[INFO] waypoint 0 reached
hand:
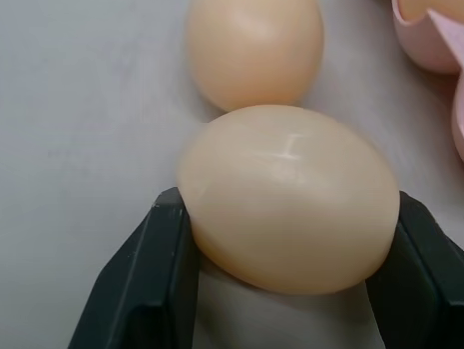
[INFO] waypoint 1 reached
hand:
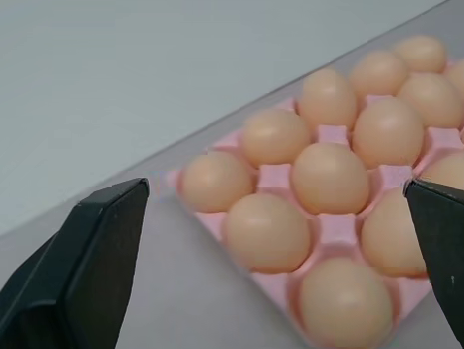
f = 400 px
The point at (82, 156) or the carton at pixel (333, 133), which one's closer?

carton at pixel (333, 133)

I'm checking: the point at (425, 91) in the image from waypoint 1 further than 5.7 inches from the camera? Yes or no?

yes

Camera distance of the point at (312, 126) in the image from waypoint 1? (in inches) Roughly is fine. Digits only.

9

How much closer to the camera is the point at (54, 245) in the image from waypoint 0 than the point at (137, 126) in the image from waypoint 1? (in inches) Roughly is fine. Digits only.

8

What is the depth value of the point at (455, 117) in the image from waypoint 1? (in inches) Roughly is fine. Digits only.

9

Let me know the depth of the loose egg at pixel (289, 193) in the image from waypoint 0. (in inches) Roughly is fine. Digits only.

3

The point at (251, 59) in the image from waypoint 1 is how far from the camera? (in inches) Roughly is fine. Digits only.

14

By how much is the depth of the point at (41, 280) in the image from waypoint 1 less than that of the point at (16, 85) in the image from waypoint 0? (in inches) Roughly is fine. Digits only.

2

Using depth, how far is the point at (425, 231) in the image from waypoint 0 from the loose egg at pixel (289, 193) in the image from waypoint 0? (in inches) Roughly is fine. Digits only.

1

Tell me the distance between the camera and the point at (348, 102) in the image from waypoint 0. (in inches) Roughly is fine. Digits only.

5

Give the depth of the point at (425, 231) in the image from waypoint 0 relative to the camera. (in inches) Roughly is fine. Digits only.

3

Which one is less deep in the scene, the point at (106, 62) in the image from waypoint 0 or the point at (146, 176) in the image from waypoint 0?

point at (146, 176) in the image from waypoint 0

